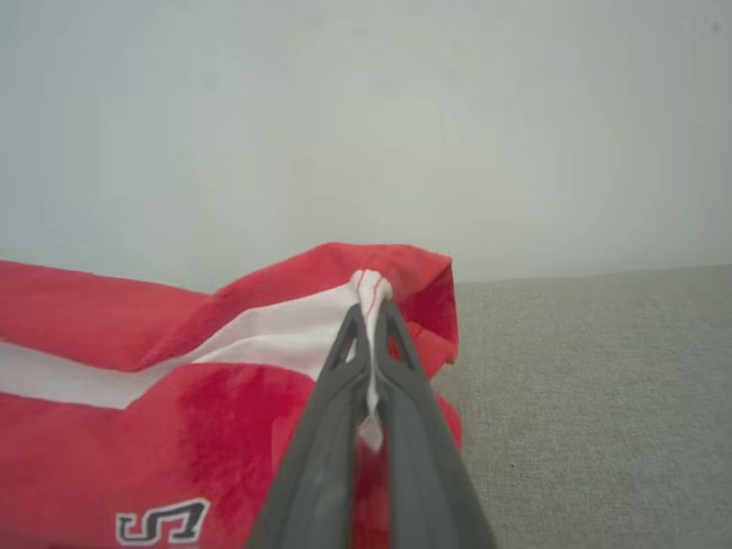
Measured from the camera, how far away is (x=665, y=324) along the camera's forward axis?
266 mm

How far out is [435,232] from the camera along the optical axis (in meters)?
0.522

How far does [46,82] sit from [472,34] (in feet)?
1.966

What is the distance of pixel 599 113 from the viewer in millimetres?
420

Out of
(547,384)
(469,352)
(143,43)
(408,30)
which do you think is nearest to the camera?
(547,384)

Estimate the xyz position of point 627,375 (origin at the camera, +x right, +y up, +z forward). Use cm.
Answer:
(17.1, -6.6, 22.6)

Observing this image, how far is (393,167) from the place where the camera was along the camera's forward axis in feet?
1.640

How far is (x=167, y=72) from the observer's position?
0.514m

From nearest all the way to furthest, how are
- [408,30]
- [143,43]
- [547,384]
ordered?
[547,384]
[408,30]
[143,43]

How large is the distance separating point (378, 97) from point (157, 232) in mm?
416

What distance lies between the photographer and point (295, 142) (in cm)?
51.5

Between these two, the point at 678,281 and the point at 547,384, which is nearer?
the point at 547,384

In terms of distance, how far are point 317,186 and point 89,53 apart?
357 millimetres

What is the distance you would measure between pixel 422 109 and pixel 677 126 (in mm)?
295

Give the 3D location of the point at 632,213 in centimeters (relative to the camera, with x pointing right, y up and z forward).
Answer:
(34.0, 7.8, 45.4)

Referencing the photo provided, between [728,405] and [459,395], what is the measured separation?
0.513 feet

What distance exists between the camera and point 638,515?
0.498 feet

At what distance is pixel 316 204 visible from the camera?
545mm

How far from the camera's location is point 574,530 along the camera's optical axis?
153mm

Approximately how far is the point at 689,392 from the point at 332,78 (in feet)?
1.553

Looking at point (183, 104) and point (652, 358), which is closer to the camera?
point (652, 358)

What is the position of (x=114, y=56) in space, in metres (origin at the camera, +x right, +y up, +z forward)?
(-0.336, 0.293, 0.521)

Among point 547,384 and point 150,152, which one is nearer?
point 547,384
